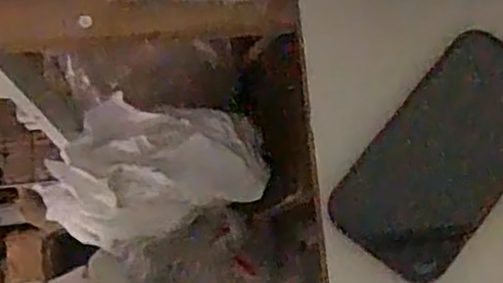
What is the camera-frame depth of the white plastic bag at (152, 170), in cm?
75.9
